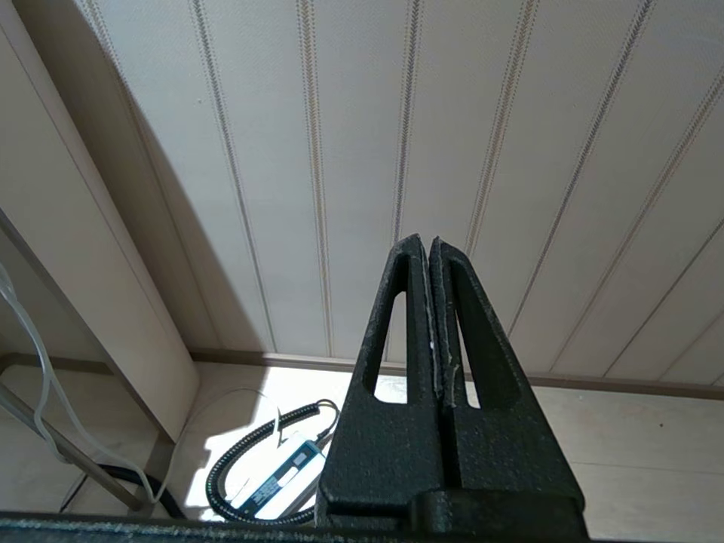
Say which is more distant from the camera: pixel (491, 23) or pixel (369, 115).
Answer: pixel (369, 115)
Distance of pixel (547, 344) from the lens, in millimetres?
Answer: 988
Judging by depth only, is pixel (461, 99) nearer to the viewer than pixel (602, 392)?
Answer: Yep.
Is the separation between pixel (231, 320) and the camera under 2000mm?
Answer: Yep.
Need depth of pixel (618, 444) from the camera. Answer in millimetres.
Answer: 1008
Distance from pixel (547, 344) to pixel (369, 115), in millimetres?
Answer: 620
